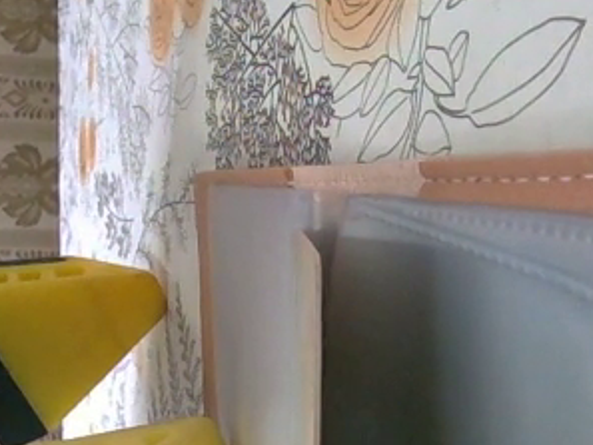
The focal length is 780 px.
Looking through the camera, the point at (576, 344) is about 2.9 inches away.
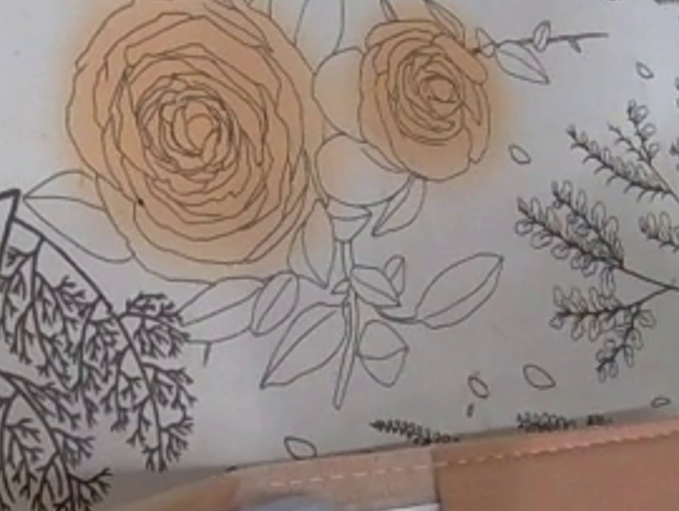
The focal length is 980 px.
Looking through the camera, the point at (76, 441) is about 4.7 inches away.
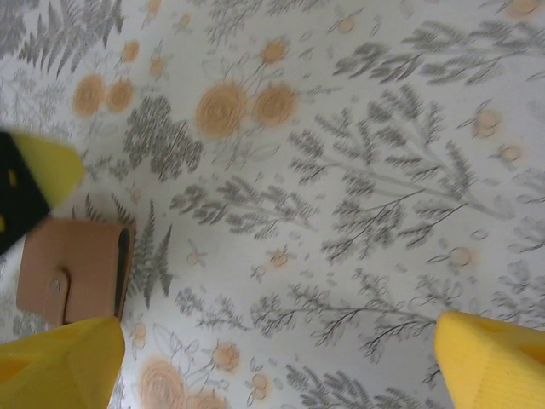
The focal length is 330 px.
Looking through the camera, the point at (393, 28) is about 7.5 inches away.
